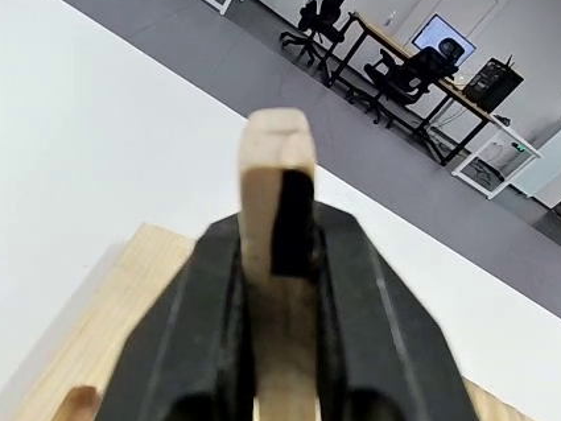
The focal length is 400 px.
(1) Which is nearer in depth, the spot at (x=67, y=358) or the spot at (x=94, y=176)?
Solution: The spot at (x=67, y=358).
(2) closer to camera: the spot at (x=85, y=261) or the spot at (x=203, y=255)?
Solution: The spot at (x=203, y=255).
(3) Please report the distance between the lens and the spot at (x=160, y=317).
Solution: 61 millimeters.
